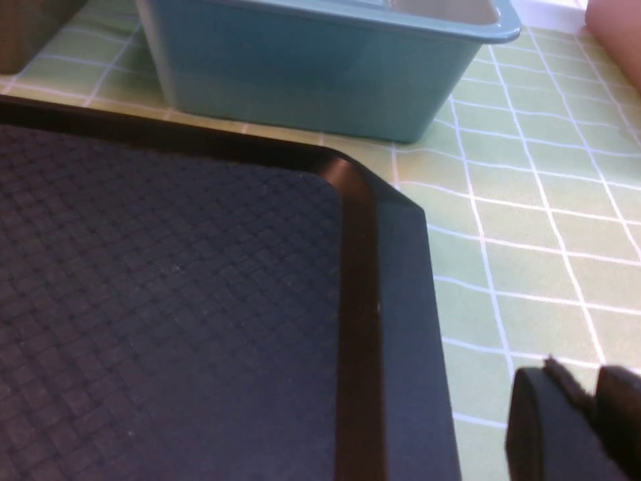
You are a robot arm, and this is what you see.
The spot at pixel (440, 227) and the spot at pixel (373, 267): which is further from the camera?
Looks like the spot at pixel (440, 227).
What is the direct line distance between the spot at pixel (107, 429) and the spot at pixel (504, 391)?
Straight line: 0.159 m.
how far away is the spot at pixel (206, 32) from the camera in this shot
About 0.327 m from the camera.
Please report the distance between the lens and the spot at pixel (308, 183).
Estimated at 0.345 m.
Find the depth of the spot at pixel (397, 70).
It's 0.343 m away.
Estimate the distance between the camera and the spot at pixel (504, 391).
It's roughly 0.256 m from the lens.
